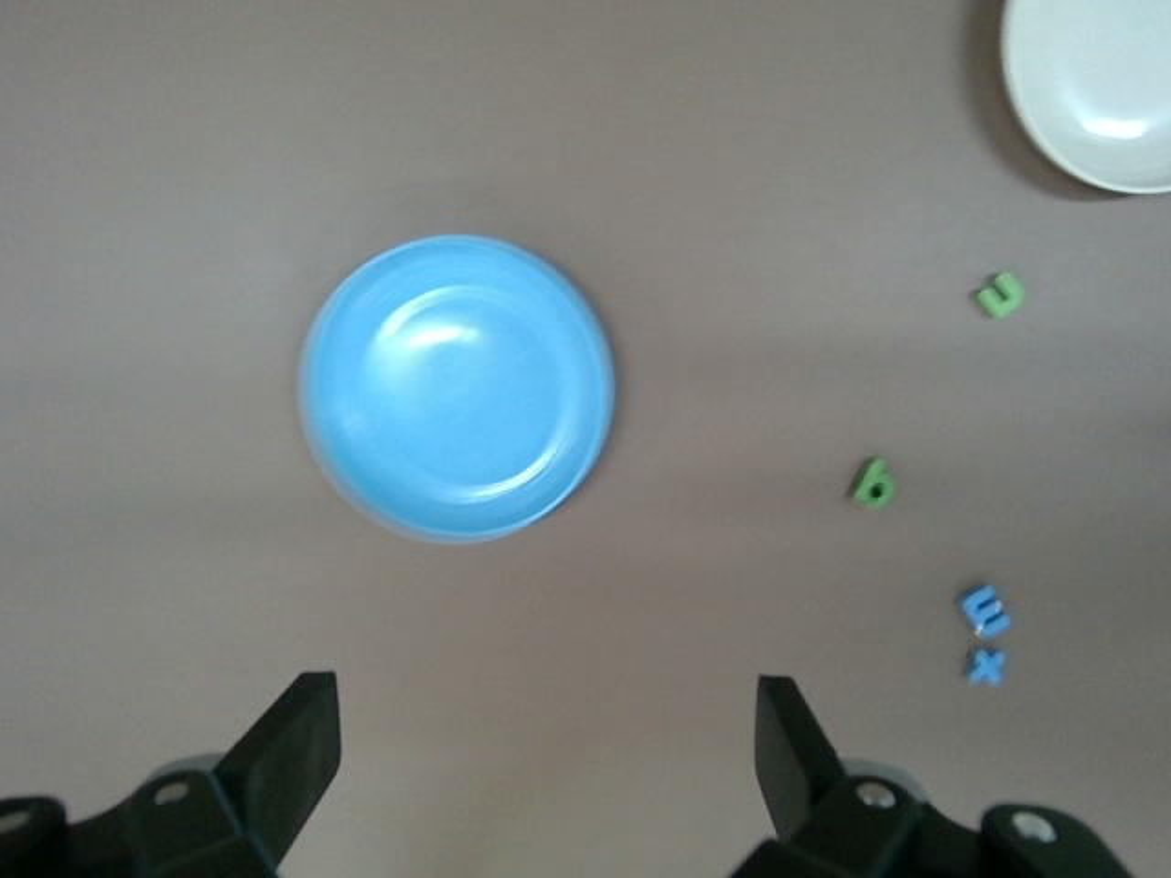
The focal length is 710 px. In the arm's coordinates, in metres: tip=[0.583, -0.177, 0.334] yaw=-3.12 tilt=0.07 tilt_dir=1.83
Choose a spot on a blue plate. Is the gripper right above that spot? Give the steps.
Blue plate: pixel (458, 374)
Spot straight below the gripper: (568, 466)
Offset right in the picture ~ -0.072 m
Offset up in the picture ~ 0.063 m
Picture right, in the arm's axes = (cos(yaw), sin(yaw)) = (cos(-3.12), sin(-3.12)) = (-1.000, -0.022)
Picture up, in the arm's axes = (-sin(yaw), cos(yaw)) = (0.022, -1.000)
Move = offset right * picture right + offset up * picture up = -0.072 * (-1.000, -0.022) + 0.063 * (0.022, -1.000) = (0.073, -0.061) m
Goal = tip + move = (0.583, -0.177) + (0.073, -0.061) = (0.656, -0.238) m
Distance to move = sqrt(0.073**2 + (-0.061)**2) = 0.095 m
Lined up (within 0.02 m)? 0.095 >= 0.02, so no
